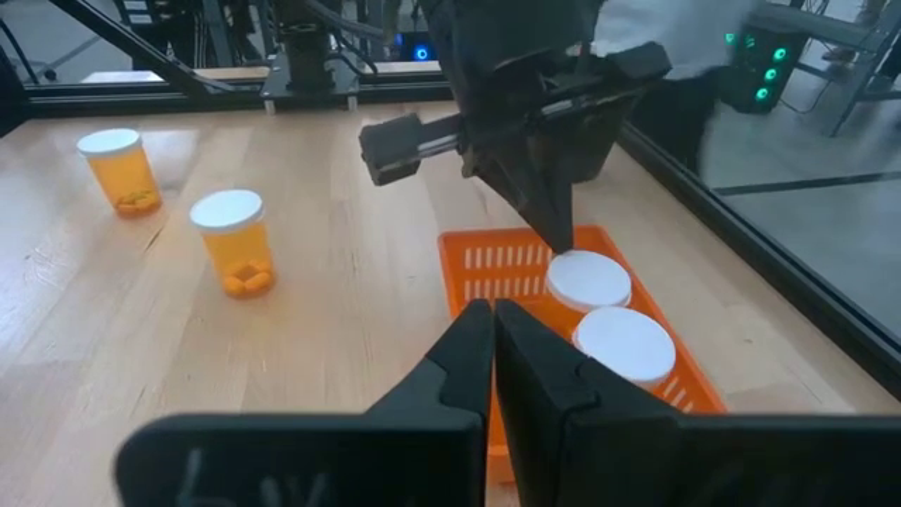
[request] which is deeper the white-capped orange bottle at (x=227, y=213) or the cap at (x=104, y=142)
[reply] The cap
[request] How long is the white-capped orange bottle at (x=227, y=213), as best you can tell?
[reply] 7.5 cm
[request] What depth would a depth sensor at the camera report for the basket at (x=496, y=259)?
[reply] 30.8 cm
